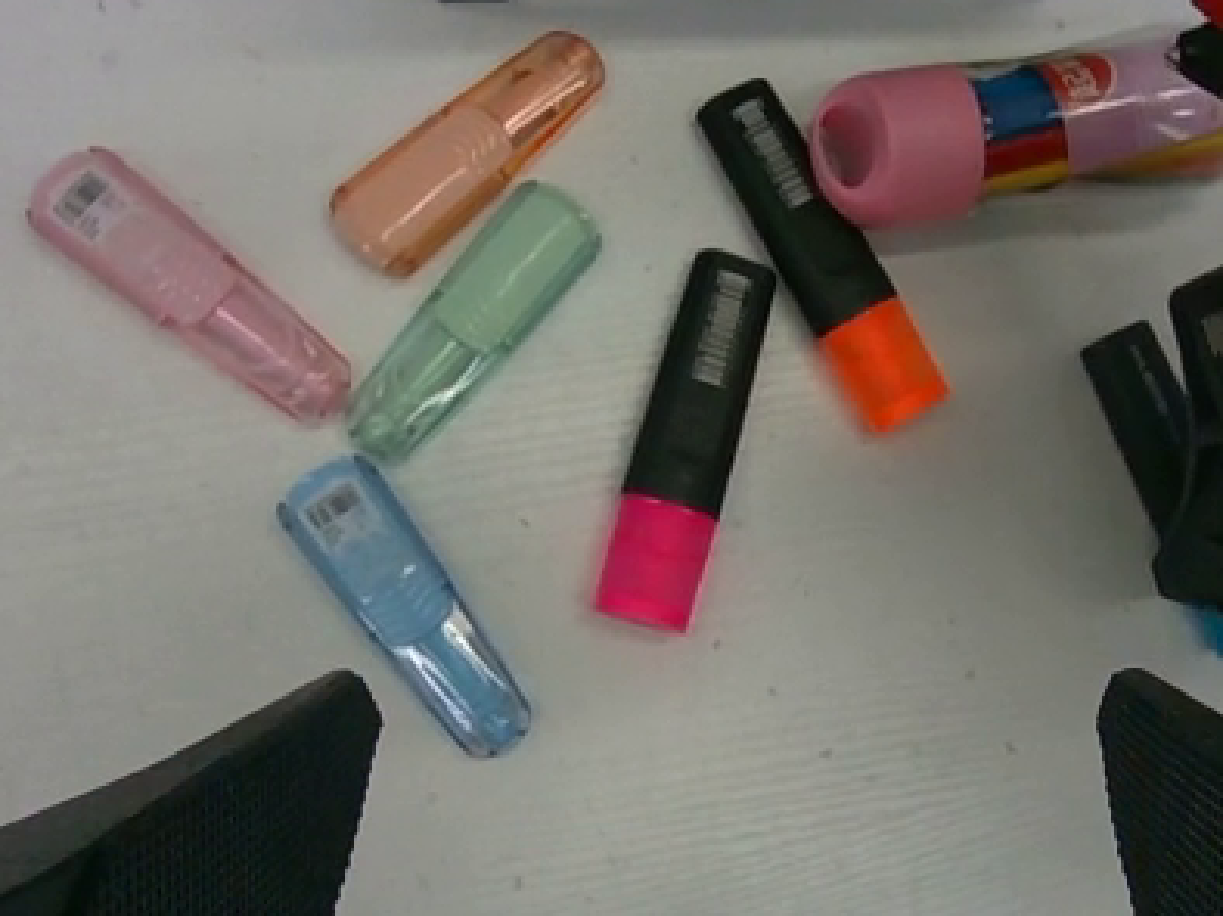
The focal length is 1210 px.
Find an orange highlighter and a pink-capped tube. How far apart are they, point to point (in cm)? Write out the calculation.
Orange highlighter: pixel (821, 253), depth ~ 33.7 cm
Pink-capped tube: pixel (1019, 131), depth ~ 32.9 cm
Difference in the image plane ~ 6.2 cm
Depth difference = 33.7 - 32.9 = 0.8 cm
Distance = sqrt(difference in the image plane**2 + depth difference**2) = sqrt(6.2**2 + 0.8**2) = 6.3 cm
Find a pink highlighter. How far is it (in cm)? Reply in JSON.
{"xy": [684, 439], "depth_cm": 32.2}
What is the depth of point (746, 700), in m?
0.338
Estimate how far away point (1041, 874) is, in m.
0.359
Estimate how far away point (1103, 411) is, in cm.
37.4
